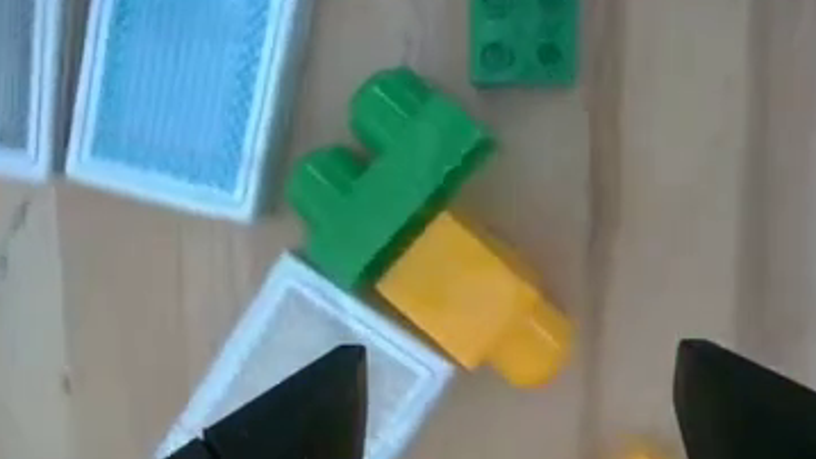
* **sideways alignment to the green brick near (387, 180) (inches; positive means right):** -1.1
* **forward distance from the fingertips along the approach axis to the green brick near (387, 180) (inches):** 4.4
